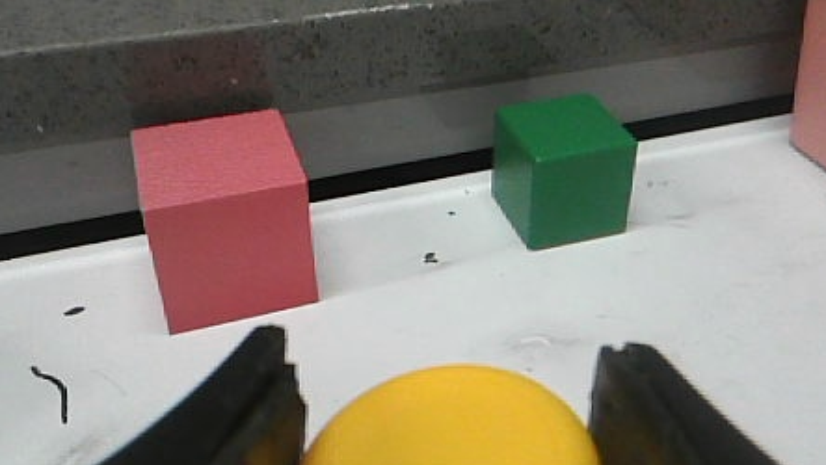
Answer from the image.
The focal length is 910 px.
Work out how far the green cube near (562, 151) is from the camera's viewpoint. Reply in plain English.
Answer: It's about 38.5 centimeters away.
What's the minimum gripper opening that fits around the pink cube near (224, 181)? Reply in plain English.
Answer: Maybe 5.9 centimeters.
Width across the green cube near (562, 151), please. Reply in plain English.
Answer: 6.4 centimeters, roughly.
